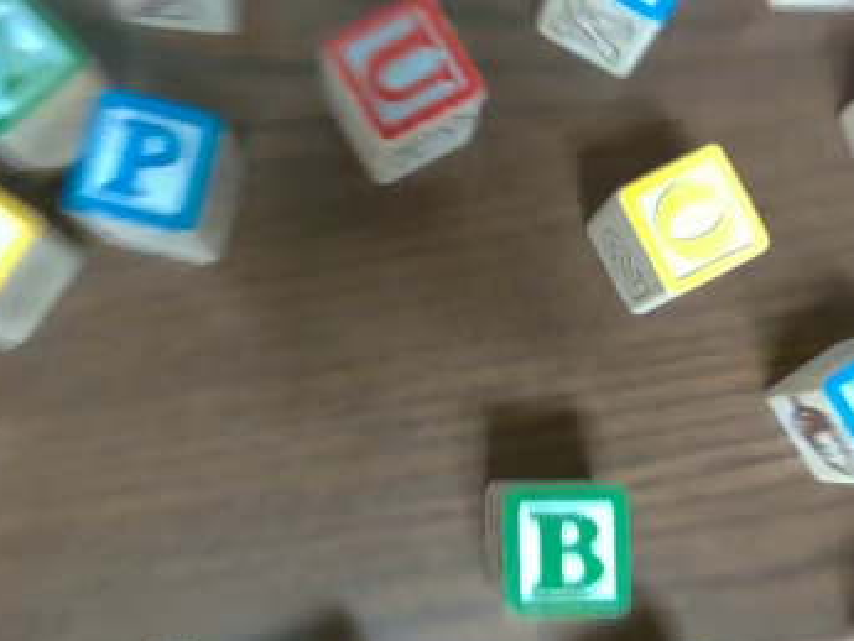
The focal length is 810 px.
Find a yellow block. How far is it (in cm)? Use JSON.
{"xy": [684, 204], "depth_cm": 19.7}
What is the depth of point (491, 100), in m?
0.227
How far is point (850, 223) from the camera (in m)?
0.232
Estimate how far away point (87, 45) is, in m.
0.219
